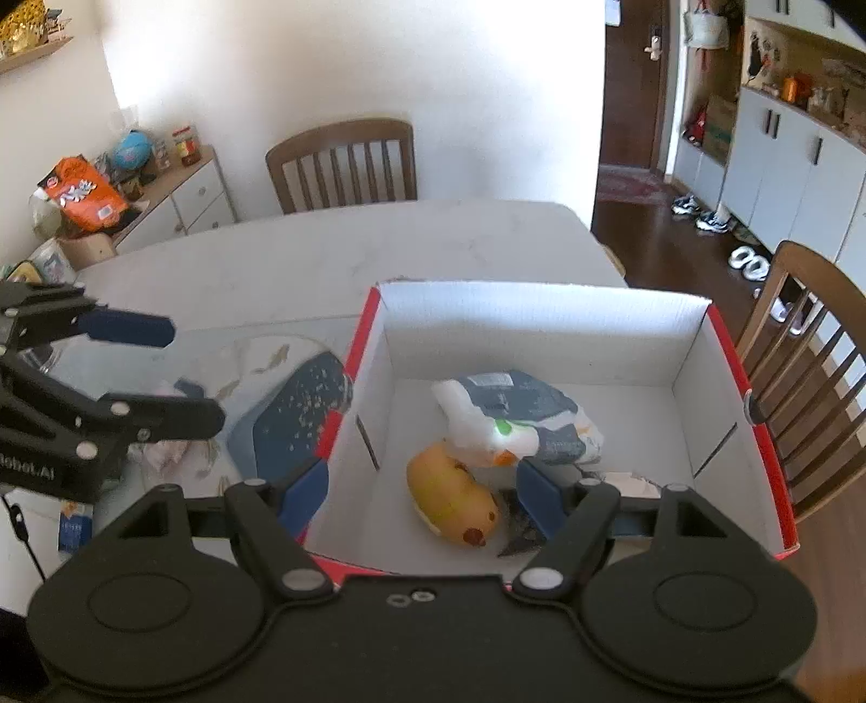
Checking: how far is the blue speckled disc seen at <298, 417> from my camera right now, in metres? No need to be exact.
Approx. 0.36 m.
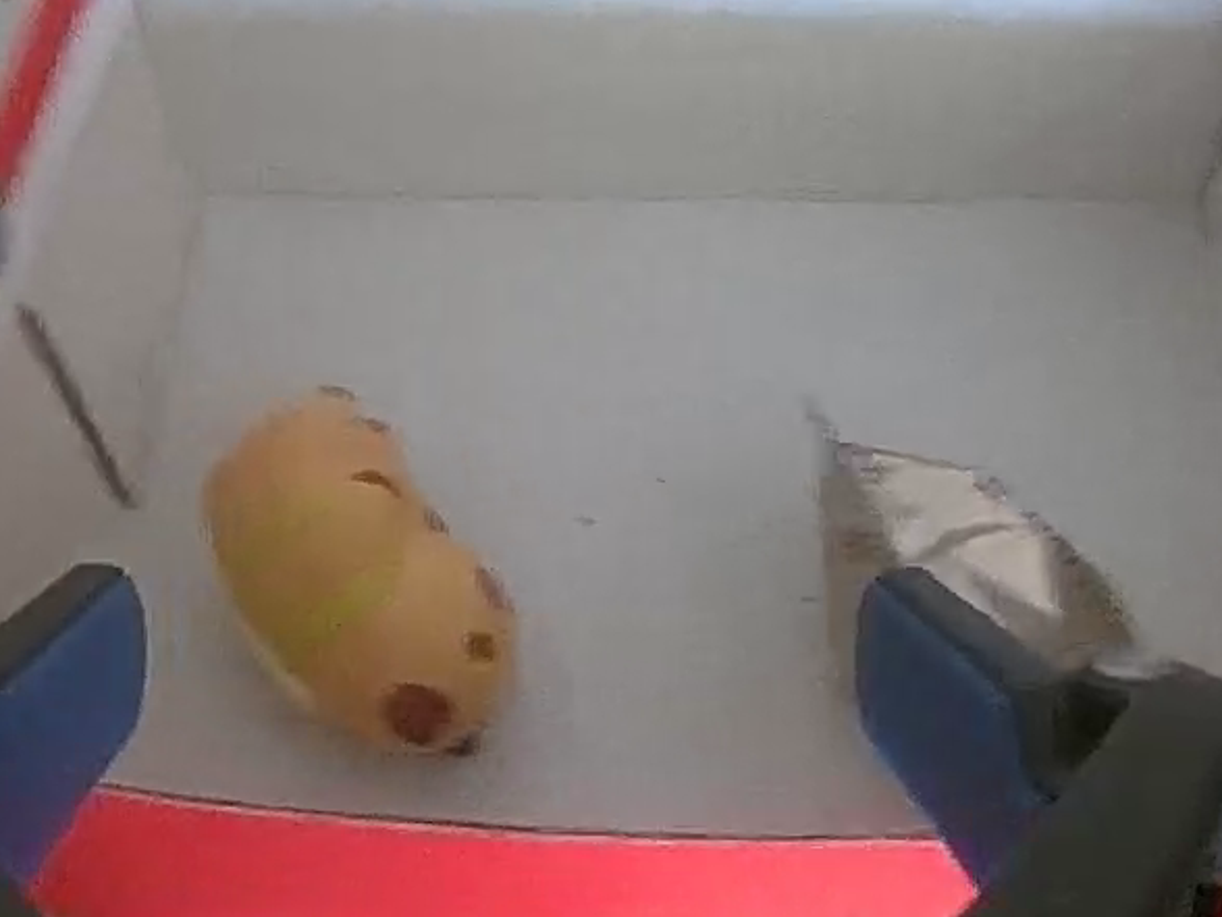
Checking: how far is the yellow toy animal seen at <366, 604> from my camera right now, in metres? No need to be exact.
Approx. 0.28 m.
